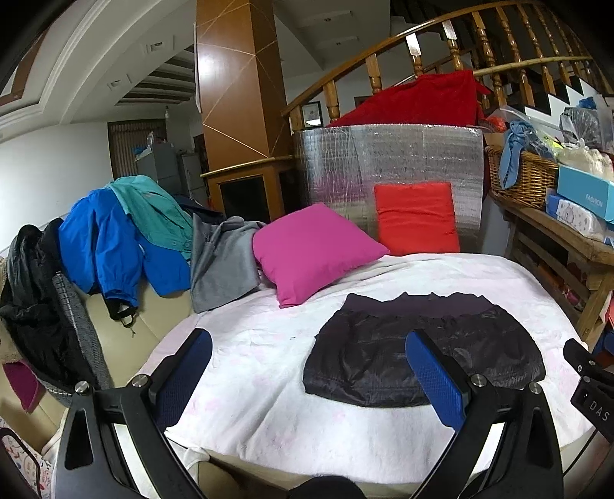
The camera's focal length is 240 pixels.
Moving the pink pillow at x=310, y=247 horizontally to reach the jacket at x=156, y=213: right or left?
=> left
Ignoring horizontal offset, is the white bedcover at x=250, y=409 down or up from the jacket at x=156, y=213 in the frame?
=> down
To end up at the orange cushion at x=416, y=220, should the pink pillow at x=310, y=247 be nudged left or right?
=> right
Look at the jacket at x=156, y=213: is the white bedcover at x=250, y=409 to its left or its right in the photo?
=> right
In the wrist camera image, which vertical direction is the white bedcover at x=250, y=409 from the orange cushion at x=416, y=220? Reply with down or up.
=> down
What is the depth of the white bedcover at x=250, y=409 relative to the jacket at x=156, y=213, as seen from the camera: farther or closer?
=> closer
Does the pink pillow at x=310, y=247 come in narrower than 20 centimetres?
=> no
